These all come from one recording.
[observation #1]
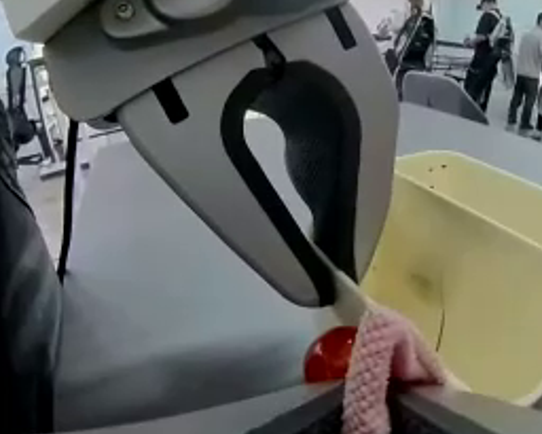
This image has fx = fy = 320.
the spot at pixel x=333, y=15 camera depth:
4.5 in
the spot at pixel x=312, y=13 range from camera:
4.4 in
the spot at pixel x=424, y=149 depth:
19.5 in
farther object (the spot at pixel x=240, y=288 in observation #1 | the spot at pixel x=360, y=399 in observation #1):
The spot at pixel x=240, y=288 in observation #1
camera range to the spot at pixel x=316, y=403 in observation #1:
2.6 in
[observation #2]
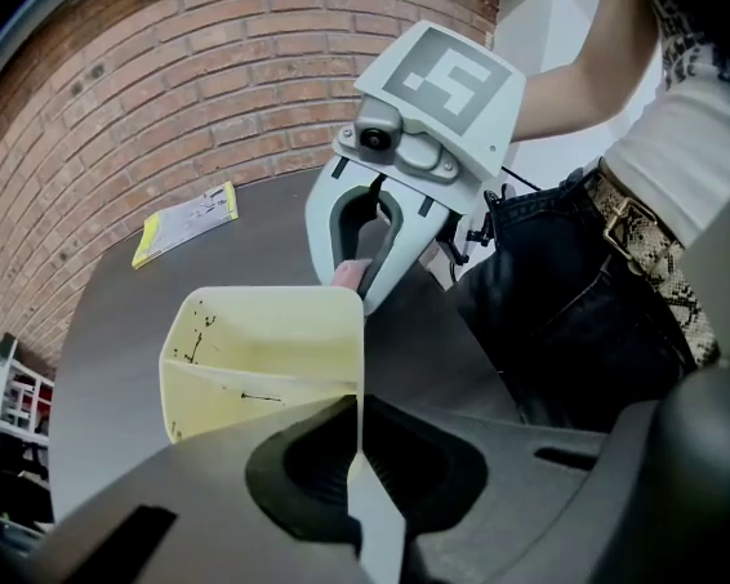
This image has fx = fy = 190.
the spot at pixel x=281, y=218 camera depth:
13.6 in
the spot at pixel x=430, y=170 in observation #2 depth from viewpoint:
4.2 in
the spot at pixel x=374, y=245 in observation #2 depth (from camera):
11.7 in
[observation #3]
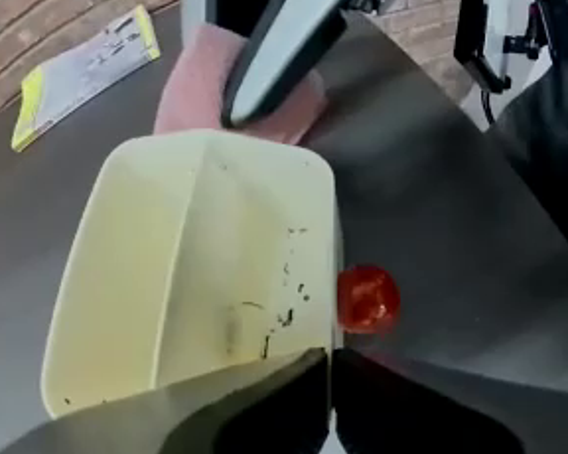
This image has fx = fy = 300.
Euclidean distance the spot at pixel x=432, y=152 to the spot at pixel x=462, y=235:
2.8 in
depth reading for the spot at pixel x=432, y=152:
8.2 in
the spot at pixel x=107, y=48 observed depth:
16.1 in
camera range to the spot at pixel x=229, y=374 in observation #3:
3.4 in
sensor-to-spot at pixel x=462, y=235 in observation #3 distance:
7.1 in
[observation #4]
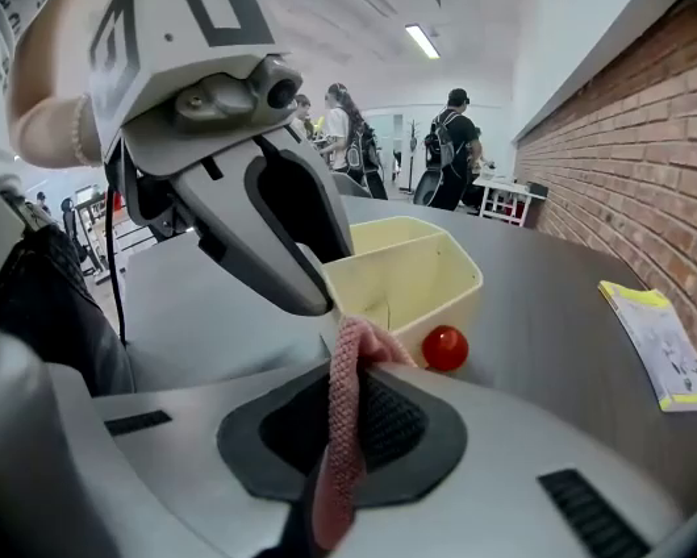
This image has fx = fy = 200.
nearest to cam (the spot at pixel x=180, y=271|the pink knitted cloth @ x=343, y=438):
The pink knitted cloth @ x=343, y=438
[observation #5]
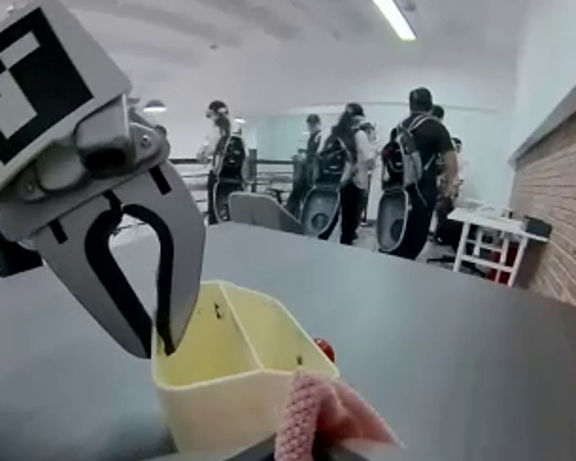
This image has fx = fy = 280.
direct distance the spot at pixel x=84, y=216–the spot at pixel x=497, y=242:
88.9 in
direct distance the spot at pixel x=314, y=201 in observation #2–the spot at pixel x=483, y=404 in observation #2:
9.5 in
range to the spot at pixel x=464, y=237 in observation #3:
7.0 in
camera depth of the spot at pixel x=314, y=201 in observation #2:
5.0 in
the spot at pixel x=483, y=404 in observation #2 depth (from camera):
6.5 in
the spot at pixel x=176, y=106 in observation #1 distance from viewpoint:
4.6 in
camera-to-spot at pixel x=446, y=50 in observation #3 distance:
26.5 in
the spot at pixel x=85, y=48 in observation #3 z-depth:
17.1 in
